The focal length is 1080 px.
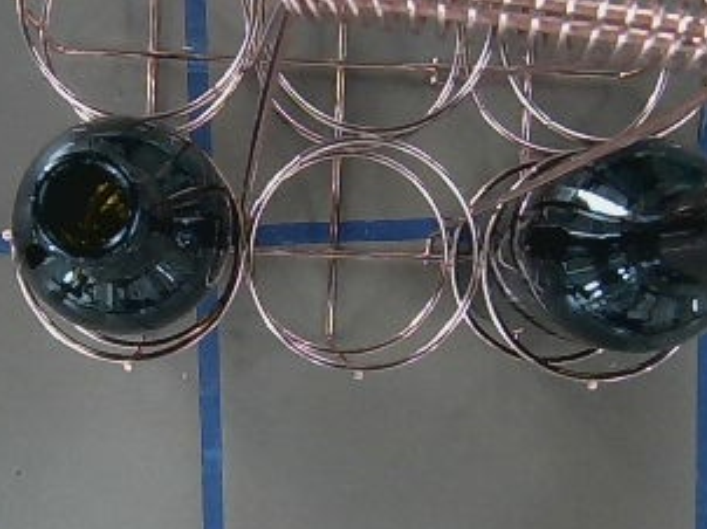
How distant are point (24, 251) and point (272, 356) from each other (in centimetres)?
18.9

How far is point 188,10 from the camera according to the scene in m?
0.50

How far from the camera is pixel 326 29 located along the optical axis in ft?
1.67

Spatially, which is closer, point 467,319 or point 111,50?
point 467,319

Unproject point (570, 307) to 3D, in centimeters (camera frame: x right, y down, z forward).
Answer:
(7.1, 1.5, 36.7)

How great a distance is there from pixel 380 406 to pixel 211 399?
81mm

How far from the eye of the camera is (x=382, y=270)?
0.52 m

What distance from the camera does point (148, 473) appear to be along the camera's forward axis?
0.51m

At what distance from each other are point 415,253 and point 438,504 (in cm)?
12.1

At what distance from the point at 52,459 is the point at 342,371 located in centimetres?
14.5

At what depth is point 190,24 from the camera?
0.50 metres

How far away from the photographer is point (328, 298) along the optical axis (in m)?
0.51

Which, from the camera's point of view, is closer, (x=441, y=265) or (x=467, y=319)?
(x=467, y=319)

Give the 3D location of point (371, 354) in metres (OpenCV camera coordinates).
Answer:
(0.008, 0.043, 0.515)

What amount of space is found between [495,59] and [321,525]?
0.23 m

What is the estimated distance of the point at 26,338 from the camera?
498mm

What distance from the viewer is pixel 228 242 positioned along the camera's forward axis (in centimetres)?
36.0

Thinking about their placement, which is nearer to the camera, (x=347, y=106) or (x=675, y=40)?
(x=675, y=40)

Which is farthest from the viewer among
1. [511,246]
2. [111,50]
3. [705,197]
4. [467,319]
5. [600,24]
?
[111,50]

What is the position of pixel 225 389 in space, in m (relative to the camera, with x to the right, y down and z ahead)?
(-0.061, 0.060, 0.509)

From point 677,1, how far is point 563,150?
327mm

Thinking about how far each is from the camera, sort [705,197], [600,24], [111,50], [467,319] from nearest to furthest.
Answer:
[600,24] → [705,197] → [467,319] → [111,50]

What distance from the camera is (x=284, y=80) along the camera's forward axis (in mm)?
506
